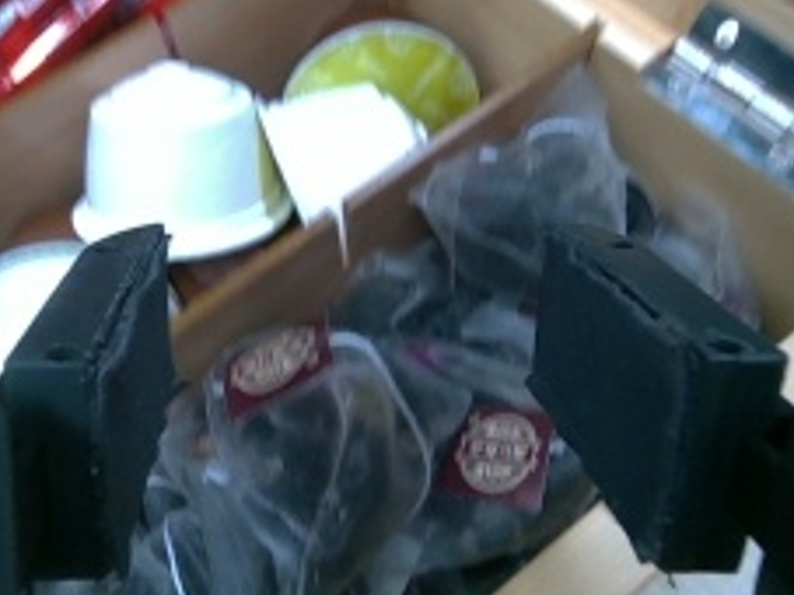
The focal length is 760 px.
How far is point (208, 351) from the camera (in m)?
0.149
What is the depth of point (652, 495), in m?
0.072
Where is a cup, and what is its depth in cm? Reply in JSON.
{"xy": [180, 162], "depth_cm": 16.4}
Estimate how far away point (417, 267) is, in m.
0.160
